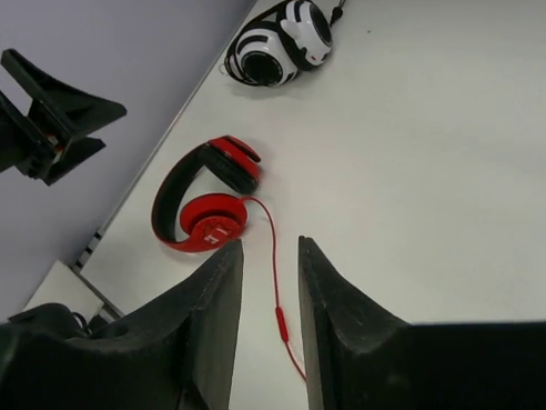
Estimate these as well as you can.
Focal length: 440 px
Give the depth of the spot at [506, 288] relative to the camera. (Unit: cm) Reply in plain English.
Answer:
39.0 cm or so.
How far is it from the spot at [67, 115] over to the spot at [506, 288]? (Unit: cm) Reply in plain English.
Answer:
About 44.0 cm, straight-line.
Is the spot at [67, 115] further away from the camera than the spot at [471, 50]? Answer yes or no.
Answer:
No.
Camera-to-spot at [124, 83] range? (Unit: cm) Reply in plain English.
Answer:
The camera is 79.1 cm from the spot at [124, 83].
